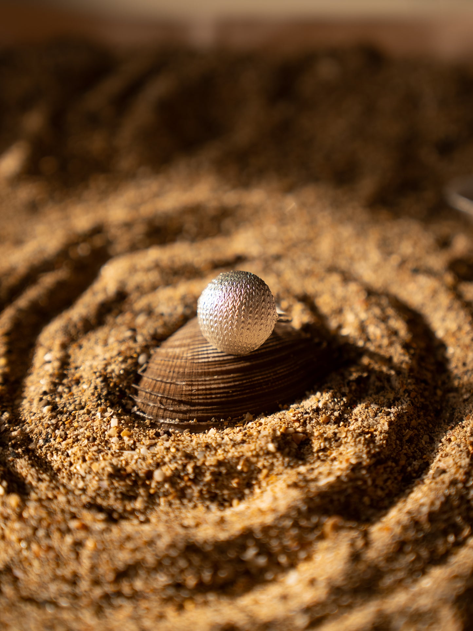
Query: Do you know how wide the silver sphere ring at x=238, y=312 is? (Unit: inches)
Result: 0.6 inches
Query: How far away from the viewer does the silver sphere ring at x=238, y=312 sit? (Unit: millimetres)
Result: 118 millimetres
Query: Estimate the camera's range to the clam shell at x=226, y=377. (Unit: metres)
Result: 0.127 metres
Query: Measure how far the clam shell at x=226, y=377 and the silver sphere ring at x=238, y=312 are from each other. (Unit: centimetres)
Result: 1.6 centimetres
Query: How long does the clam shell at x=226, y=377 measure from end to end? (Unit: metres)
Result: 0.038 metres
